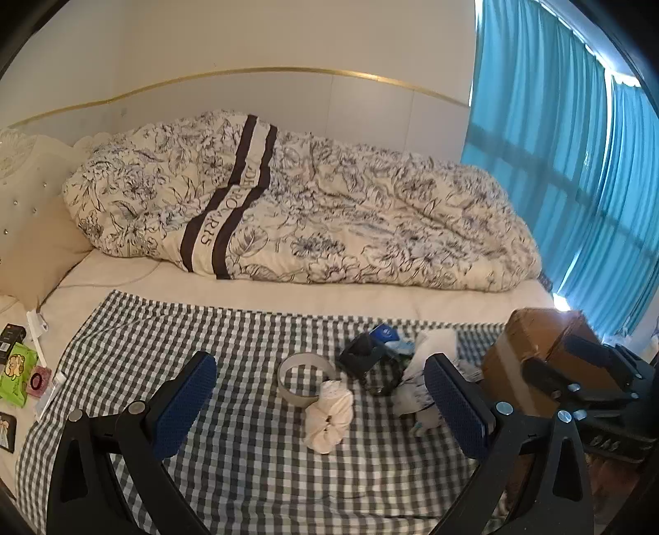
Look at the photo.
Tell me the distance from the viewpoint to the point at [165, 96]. about 34.7 inches
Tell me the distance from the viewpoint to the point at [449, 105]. about 36.4 inches
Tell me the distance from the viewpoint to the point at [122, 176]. about 21.5 inches
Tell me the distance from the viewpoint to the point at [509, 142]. about 40.2 inches
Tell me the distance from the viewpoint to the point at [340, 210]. about 27.8 inches
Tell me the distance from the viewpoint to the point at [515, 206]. about 50.0 inches
